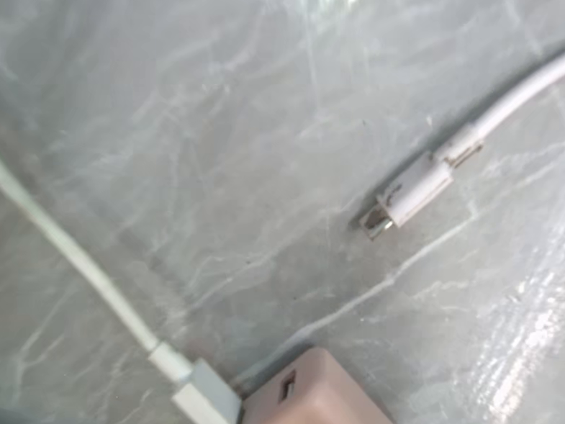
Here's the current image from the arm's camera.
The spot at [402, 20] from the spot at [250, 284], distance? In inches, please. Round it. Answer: 3 in
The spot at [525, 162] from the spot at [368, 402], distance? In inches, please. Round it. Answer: 3 in
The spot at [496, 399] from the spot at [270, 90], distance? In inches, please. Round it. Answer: 4 in
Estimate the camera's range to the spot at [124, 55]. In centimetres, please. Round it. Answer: 13 cm
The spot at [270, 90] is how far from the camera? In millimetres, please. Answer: 123 mm
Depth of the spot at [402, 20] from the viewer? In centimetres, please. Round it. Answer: 12 cm
